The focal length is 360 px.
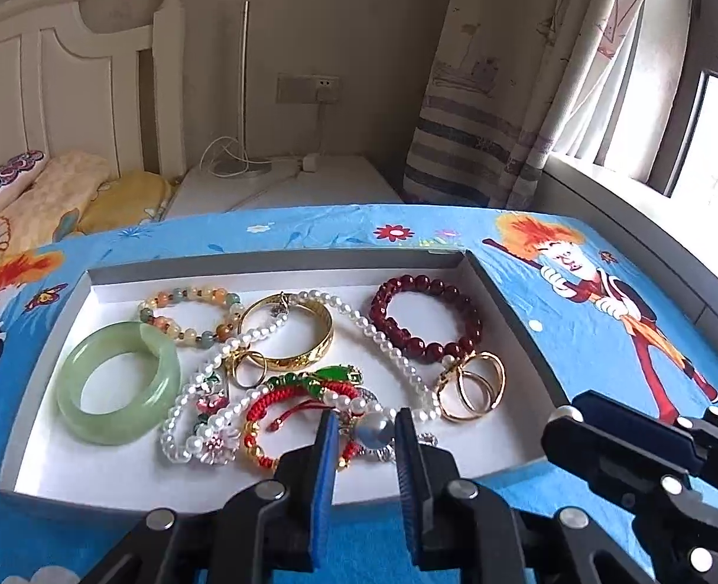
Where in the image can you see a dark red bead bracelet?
(428, 322)

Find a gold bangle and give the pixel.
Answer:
(289,334)

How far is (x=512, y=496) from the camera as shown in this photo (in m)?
0.151

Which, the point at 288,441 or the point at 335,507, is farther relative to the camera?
the point at 288,441

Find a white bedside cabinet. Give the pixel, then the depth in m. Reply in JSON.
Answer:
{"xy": [280, 192], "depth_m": 0.776}

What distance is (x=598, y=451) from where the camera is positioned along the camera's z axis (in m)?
0.087

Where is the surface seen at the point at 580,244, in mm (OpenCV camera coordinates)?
(283, -68, 406)

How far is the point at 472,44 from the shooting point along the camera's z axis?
62.8 centimetres

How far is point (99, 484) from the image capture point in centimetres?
12.7

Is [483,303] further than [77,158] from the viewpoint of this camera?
No

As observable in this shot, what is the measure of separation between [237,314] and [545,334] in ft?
0.736

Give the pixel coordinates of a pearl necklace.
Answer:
(369, 328)

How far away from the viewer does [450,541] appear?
0.203 feet

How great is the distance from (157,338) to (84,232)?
698mm

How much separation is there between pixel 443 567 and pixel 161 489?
138 millimetres

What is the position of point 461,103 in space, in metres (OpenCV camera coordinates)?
(0.221, -0.419, 0.705)

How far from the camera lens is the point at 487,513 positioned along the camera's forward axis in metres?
0.063

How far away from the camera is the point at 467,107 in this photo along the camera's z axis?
70.6cm

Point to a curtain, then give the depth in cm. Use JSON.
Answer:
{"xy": [499, 91], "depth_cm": 66.9}

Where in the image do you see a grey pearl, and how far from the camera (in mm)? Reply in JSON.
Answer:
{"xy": [373, 429], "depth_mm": 151}

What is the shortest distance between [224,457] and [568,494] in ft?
0.587

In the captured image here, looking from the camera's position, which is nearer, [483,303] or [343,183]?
[483,303]

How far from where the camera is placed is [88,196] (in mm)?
691
